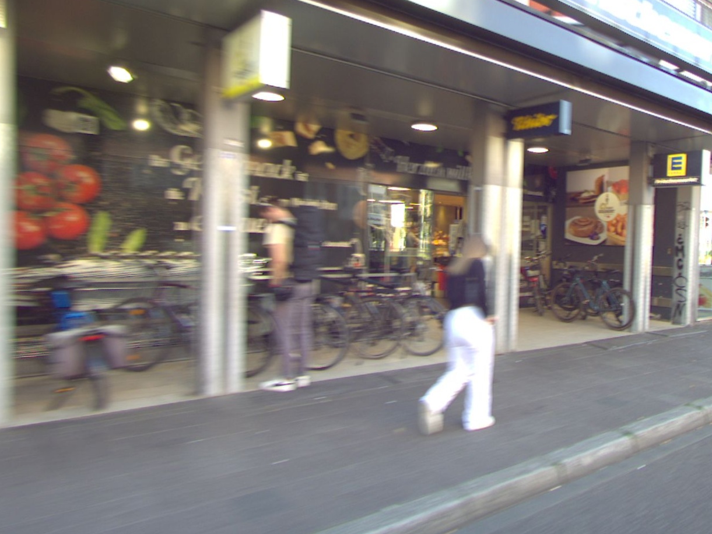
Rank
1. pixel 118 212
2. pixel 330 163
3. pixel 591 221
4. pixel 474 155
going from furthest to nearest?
pixel 591 221
pixel 330 163
pixel 118 212
pixel 474 155

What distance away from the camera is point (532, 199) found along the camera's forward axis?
504 inches

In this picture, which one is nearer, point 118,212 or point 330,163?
point 118,212

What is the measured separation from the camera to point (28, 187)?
6989mm

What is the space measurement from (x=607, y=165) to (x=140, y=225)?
8.56 metres

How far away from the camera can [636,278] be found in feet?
29.0

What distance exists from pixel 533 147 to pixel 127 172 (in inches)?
247

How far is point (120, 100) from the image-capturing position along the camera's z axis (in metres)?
7.41

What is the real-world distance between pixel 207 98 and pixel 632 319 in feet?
23.5

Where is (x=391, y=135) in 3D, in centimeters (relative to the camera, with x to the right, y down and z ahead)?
(61, -211, 961)

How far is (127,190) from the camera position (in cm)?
753

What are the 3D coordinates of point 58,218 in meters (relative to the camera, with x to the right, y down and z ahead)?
(-3.41, -0.55, 7.16)

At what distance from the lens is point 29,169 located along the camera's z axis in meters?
6.96

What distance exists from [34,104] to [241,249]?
356 centimetres

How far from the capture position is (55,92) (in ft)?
23.1

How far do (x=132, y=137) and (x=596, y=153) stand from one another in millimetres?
8416

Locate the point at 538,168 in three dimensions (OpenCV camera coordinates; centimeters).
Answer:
(384, -199, 1177)

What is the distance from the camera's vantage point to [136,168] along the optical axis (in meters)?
7.56

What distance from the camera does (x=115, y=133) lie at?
292 inches

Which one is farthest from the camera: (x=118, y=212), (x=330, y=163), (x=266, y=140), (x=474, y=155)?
(x=330, y=163)

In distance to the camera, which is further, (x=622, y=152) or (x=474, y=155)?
(x=622, y=152)

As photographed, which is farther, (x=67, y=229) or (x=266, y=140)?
(x=266, y=140)

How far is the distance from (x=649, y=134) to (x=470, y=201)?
3802mm
